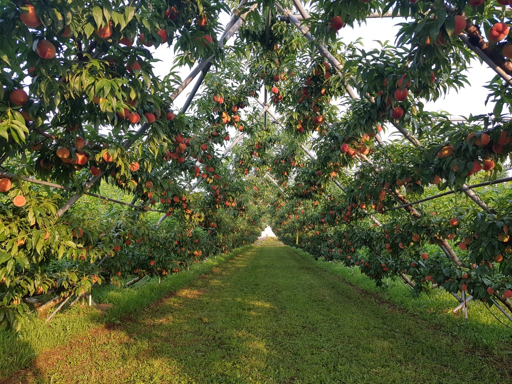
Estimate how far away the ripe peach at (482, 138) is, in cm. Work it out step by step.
Endpoints: (476, 144), (487, 134)
Actual span ≈ 12.6 cm
Apparent span = √((487 - 476)² + (144 - 134)²) = 15 px
Focal length ≈ 280 px
Distance from the camera = focal length × actual span / apparent span = 280 × 12.6 / 15 = 235.2 cm
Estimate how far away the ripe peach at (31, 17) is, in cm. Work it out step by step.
Endpoints: (25, 5), (35, 27)
Actual span ≈ 14.0 cm
Apparent span = √((35 - 25)² + (27 - 5)²) = 24 px
Distance from the camera = focal length × actual span / apparent span = 280 × 14.0 / 24 = 163.3 cm
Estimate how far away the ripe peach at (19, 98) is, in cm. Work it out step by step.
Endpoints: (9, 97), (27, 97)
Actual span ≈ 12.2 cm
Apparent span = 27 - 9 = 18 px
Distance from the camera = focal length × actual span / apparent span = 280 × 12.2 / 18 = 189.8 cm
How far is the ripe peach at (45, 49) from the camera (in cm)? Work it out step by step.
Endpoints: (35, 50), (56, 50)
Actual span ≈ 12.5 cm
Apparent span = 56 - 35 = 21 px
Distance from the camera = focal length × actual span / apparent span = 280 × 12.5 / 21 = 166.7 cm
